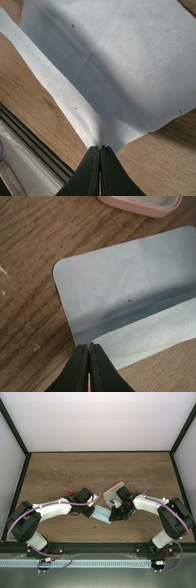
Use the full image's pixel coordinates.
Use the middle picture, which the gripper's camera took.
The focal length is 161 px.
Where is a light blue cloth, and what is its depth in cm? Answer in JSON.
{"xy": [135, 289], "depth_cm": 13.2}
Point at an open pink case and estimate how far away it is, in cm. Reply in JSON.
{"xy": [148, 210], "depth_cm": 12.2}
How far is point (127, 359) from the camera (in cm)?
12.4
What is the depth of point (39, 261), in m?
0.121
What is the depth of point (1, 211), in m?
0.116
